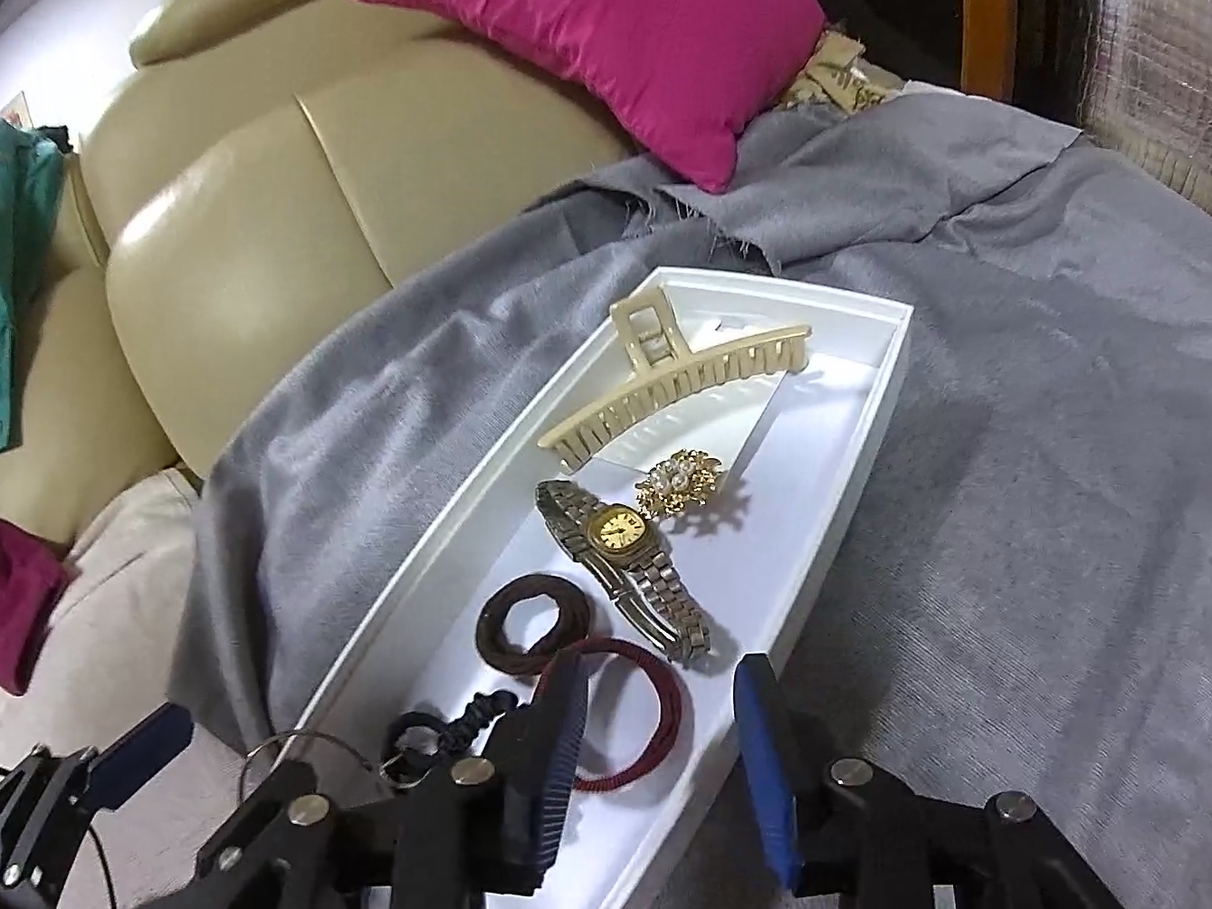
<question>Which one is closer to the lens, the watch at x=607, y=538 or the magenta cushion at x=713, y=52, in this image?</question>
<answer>The watch.</answer>
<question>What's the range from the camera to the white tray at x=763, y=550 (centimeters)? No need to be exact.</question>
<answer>About 21 cm.</answer>
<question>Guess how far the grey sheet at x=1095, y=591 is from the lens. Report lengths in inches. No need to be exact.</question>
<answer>About 7 in.</answer>
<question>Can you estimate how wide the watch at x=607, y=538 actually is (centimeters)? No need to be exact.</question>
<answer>About 3 cm.</answer>
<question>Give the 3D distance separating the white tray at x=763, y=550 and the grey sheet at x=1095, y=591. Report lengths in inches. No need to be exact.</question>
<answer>About 6 in.</answer>
